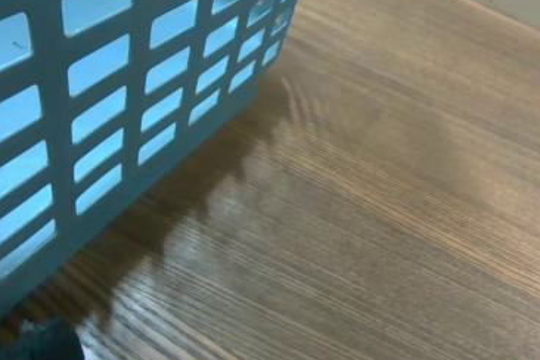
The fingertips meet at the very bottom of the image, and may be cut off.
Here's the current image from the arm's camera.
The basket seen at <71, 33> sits 110 mm from the gripper's fingertips.
